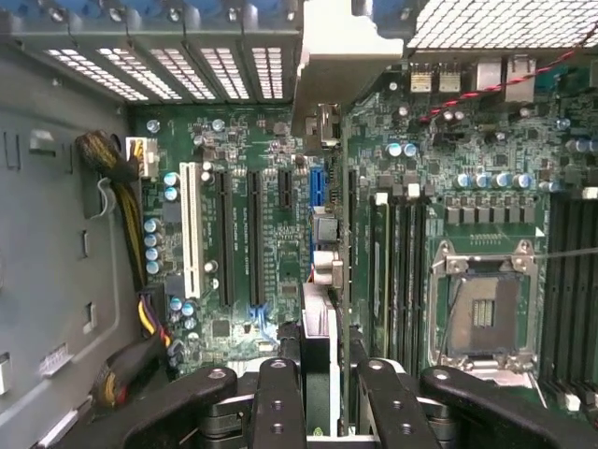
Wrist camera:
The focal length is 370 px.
Operator: Please tell me the depth of the green motherboard @ (243, 215) as seen from the camera. Answer in centimetres. Use a full sentence. Answer "absent" if you can't see it.
Robot: Judging by eye, the green motherboard @ (243, 215) is 24.5 cm from the camera.
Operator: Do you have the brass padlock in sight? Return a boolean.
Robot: false
Operator: Point (336, 363) is how far from the camera (centimetres)? Tell me briefly.
Robot: Measured from the camera, point (336, 363) is 11.9 cm away.
Operator: Point (231, 98) — depth (centimetres)? Tell me briefly.
Robot: Point (231, 98) lies at roughly 22.5 cm from the camera.
